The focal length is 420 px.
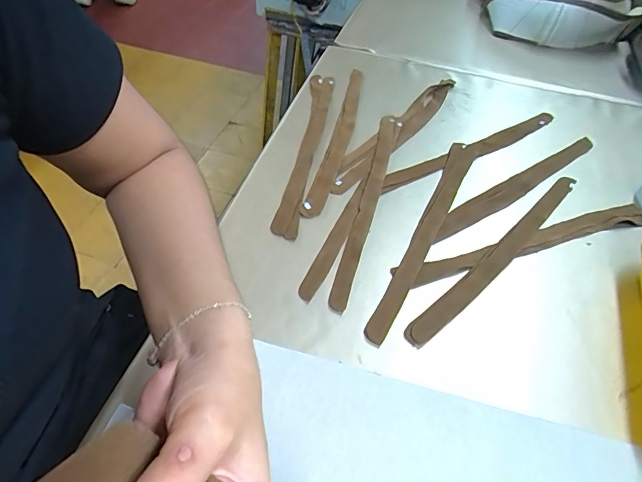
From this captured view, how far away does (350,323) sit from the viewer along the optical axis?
14.94 inches

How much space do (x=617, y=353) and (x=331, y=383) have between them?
0.862 feet

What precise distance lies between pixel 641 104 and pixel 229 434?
30.27 inches

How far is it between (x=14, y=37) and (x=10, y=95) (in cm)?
2.6

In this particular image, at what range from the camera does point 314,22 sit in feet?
3.590

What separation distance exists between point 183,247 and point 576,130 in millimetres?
572

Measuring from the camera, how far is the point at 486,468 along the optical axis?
31.0 cm

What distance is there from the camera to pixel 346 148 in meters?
0.528

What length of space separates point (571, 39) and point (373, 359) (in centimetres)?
72.7

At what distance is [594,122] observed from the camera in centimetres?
61.3

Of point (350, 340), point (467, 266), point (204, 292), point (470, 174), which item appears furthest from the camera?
point (470, 174)

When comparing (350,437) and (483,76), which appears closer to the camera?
(350,437)

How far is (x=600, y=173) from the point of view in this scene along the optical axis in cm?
53.8

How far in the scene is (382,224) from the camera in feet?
1.507

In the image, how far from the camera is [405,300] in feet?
1.315

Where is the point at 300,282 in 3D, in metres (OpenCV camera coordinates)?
(-0.019, 0.039, 0.403)

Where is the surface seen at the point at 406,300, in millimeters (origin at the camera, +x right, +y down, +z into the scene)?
(81, 56, 400)

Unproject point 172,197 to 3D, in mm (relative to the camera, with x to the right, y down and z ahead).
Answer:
(-106, -31, 303)

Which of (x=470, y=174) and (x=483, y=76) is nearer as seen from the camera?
(x=470, y=174)

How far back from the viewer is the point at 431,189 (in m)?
0.498

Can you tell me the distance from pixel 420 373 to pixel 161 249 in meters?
0.228

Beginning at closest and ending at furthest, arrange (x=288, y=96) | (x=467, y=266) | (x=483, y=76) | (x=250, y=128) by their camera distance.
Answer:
(x=467, y=266) < (x=483, y=76) < (x=288, y=96) < (x=250, y=128)

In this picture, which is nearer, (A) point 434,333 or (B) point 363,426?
(B) point 363,426
